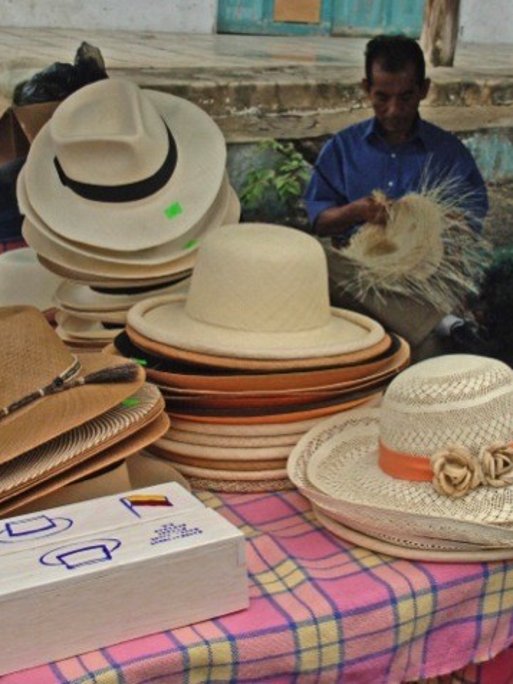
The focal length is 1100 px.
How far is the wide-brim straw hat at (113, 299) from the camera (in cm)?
262.7
